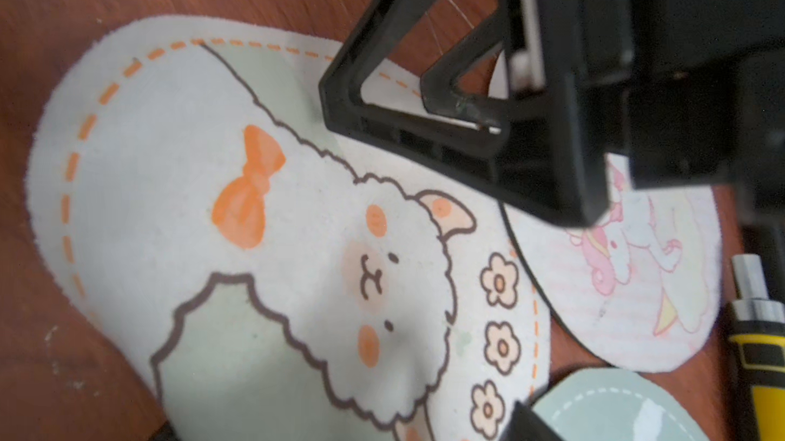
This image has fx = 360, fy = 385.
### For alignment with the sheep coaster at (237, 227), what lateral step should the arm take? Use centimeters. A rough figure will do.
Left 3 centimeters

### Along the line the hand is pointing, how far ahead of the fingertips does the sheep coaster at (237, 227) lie? Use centimeters. A rough figure will do.
Approx. 3 centimeters

### Would you say the end effector should go up or down, in its camera view, to point directly at the sheep coaster at (237, 227)?
Up

